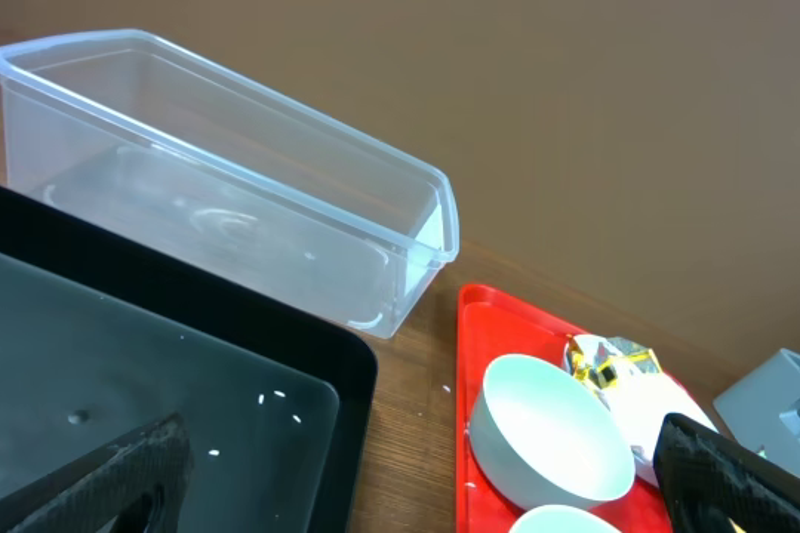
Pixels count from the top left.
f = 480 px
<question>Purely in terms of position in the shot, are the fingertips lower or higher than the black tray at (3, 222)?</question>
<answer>Lower</answer>
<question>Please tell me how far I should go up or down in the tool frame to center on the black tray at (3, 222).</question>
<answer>2.6 centimetres down</answer>
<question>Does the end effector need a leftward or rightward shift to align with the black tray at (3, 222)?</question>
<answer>Left</answer>
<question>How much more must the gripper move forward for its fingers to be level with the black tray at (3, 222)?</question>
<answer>Approx. 19.0 centimetres</answer>
